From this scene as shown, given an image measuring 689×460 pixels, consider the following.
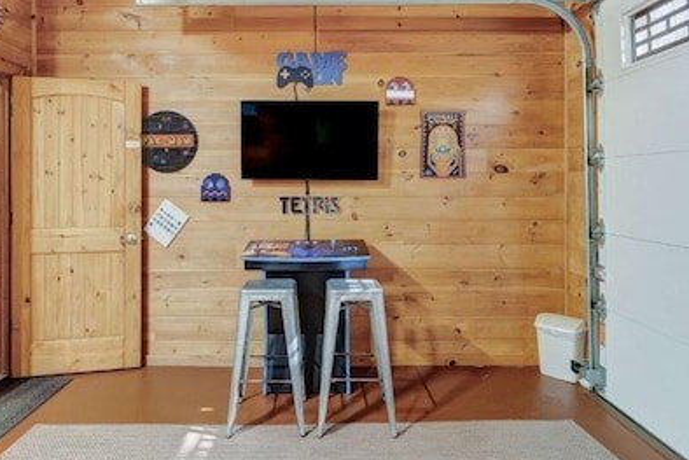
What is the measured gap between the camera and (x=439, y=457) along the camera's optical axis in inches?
110

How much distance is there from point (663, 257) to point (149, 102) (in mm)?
3371

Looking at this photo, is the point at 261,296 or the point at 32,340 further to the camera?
the point at 32,340

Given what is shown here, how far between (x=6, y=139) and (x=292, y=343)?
2.48 meters

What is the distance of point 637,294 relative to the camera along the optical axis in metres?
3.15

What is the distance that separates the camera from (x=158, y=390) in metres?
3.53

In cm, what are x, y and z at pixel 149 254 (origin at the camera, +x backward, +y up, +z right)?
(-388, -17, -144)

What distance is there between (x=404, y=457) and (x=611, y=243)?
69.9 inches

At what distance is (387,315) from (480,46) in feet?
6.86

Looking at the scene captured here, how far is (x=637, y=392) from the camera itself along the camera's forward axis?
10.5 feet

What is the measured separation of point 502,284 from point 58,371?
322 centimetres

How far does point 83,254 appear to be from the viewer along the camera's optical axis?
145 inches

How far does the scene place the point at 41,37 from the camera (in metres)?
3.69

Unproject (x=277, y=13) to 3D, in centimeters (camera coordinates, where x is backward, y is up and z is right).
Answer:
(-378, 160, -50)

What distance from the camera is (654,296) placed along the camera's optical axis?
299 centimetres

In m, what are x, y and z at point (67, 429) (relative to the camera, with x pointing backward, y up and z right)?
(-2.97, -1.08, -1.53)

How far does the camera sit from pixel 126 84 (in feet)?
12.0

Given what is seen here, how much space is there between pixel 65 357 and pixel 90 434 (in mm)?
1017

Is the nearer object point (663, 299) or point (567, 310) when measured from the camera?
point (663, 299)

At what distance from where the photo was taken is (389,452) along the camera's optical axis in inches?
111

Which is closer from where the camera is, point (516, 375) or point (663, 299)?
point (663, 299)
